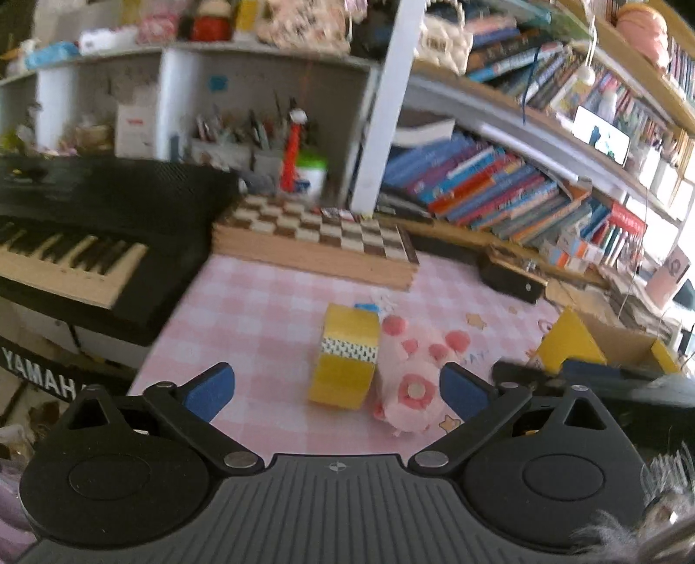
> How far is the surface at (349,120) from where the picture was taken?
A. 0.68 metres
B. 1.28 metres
A.
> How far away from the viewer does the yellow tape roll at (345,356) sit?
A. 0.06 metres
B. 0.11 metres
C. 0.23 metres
C.
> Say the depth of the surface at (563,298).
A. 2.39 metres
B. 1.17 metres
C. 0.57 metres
C.
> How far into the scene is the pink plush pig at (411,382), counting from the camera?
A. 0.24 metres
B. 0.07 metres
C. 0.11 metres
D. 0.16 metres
A.
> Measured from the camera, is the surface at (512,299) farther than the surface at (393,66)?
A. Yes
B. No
A.
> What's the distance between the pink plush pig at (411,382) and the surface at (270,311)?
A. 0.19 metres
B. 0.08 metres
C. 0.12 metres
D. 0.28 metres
A.
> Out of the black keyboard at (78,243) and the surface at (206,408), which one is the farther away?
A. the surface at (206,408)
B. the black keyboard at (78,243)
B.
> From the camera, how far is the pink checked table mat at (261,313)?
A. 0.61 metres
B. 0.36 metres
B.
